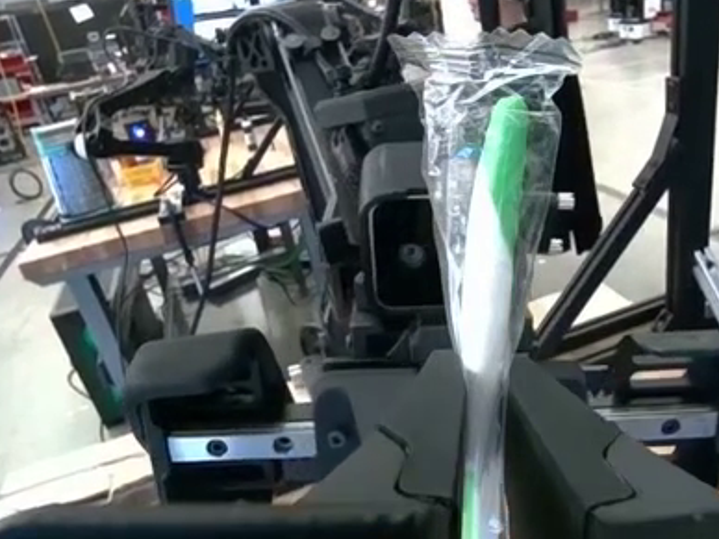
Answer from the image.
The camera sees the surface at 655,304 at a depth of 27.0 inches.
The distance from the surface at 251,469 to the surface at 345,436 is 1.6 inches.
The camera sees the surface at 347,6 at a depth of 16.6 inches.
